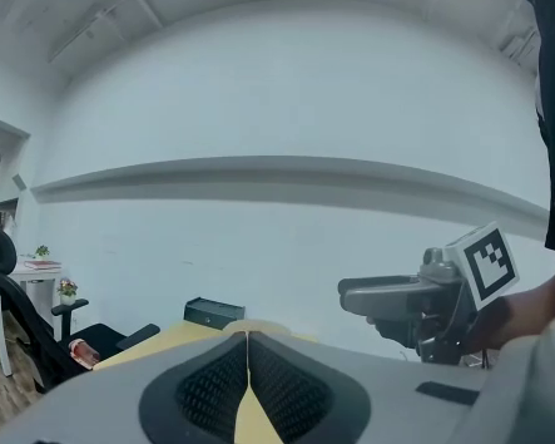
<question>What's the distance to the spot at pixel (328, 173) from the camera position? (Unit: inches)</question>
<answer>approximately 36.6 inches</answer>
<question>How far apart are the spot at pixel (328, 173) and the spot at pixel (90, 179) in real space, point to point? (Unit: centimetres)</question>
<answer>approximately 155.7 centimetres</answer>
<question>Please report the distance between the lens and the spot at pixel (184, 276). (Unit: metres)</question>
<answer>approximately 0.852 metres</answer>
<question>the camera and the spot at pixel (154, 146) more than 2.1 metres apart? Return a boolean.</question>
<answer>false</answer>
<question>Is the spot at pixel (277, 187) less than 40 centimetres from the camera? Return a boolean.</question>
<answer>false</answer>
